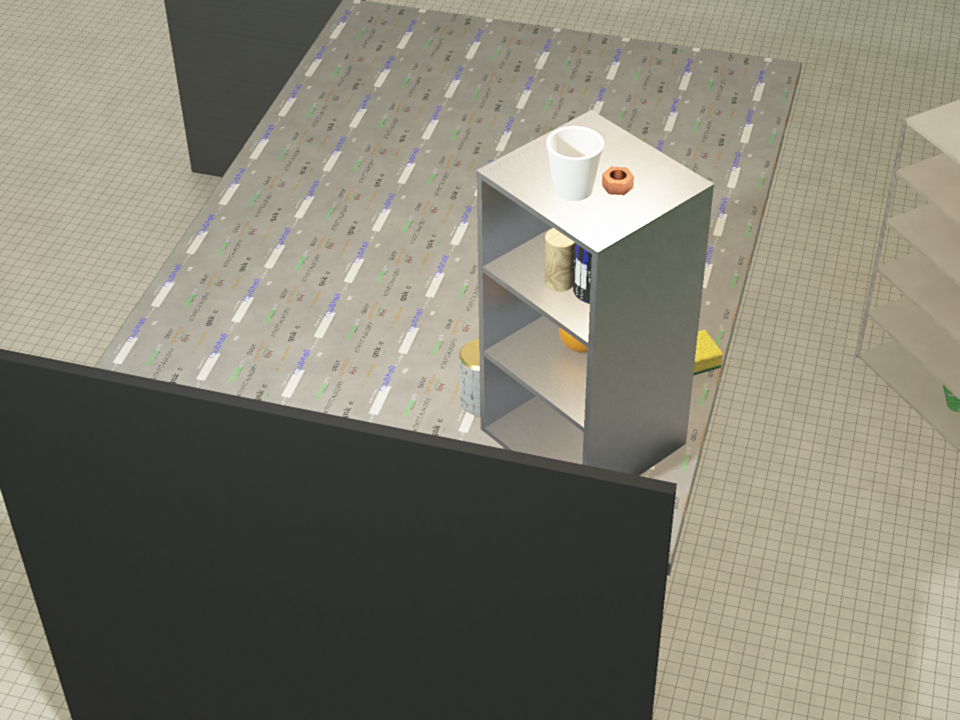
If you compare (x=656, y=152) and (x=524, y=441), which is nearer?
(x=656, y=152)

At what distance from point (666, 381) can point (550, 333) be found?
7.95 inches

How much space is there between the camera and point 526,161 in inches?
89.56

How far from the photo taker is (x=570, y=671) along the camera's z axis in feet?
7.903

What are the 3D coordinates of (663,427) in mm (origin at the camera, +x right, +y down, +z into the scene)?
(283, 104, 2499)

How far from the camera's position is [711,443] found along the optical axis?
361.7 cm

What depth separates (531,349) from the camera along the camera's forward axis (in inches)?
97.74

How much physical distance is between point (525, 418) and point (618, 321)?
16.03 inches

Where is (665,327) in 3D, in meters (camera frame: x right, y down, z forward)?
(0.268, -0.047, 2.345)

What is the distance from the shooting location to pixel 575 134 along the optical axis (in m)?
2.203

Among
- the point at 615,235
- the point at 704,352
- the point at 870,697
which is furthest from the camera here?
the point at 870,697

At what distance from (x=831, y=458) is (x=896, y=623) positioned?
0.461 metres

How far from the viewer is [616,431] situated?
2406 millimetres

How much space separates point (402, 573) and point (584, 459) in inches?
12.44

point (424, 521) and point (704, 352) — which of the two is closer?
point (424, 521)

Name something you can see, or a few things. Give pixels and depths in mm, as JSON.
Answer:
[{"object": "cup", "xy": [574, 161], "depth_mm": 2147}, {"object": "cylinder", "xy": [558, 261], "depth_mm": 2286}]

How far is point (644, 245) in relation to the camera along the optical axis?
2193mm

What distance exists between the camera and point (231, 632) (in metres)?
2.593
